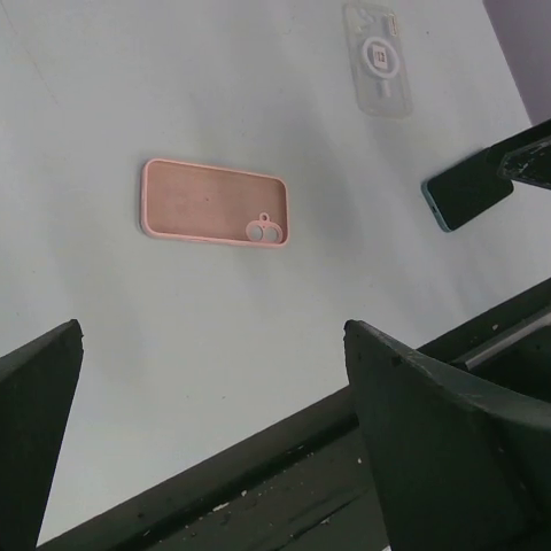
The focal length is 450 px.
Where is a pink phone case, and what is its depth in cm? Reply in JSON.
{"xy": [191, 201], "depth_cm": 42.7}
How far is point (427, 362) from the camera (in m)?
0.104
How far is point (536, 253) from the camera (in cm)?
60.7
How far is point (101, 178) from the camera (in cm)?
40.4
